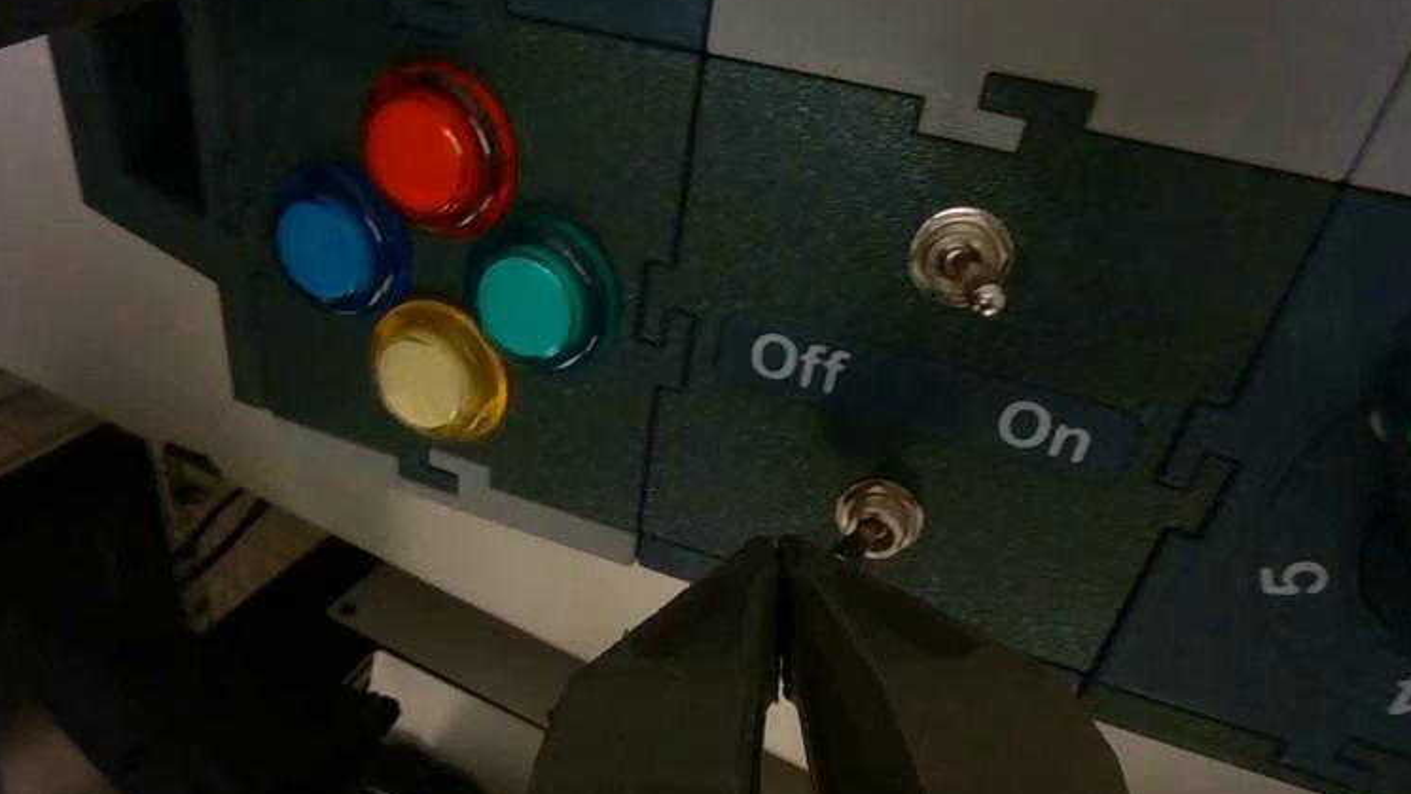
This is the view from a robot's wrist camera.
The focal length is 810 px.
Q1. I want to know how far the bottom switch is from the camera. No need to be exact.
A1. roughly 16 cm

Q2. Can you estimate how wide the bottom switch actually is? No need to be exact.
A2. roughly 2 cm

